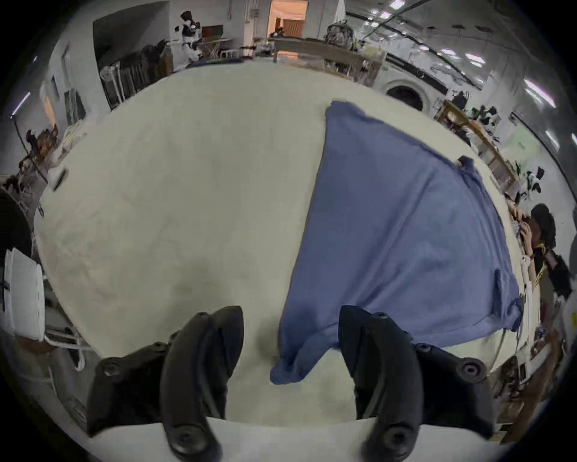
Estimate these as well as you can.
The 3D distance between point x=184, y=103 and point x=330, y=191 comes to 39cm.
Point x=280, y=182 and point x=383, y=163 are 19cm apart.
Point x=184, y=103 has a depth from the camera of 28cm.
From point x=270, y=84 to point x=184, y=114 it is 27cm.
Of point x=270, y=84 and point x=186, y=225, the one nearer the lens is point x=186, y=225.
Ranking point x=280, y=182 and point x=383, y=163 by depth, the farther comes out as point x=383, y=163.
